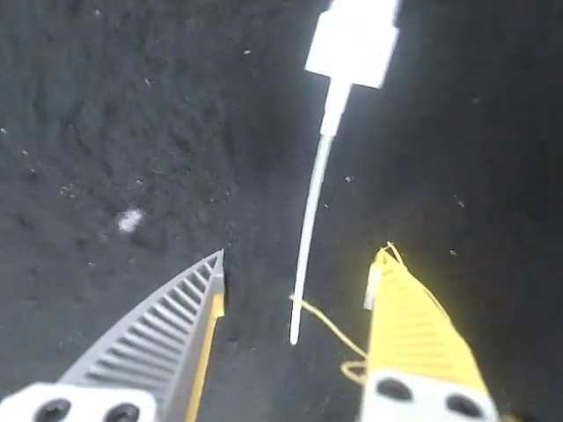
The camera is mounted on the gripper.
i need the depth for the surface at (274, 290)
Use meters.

It's 0.168 meters away.

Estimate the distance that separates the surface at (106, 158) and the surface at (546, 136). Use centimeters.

The distance is about 15.9 centimeters.

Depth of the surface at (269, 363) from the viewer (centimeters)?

Maybe 18.2 centimeters.

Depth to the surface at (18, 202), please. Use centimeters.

Maybe 15.3 centimeters.

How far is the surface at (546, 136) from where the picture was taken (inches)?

About 5.6 inches from the camera.

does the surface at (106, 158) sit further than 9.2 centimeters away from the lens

Yes.

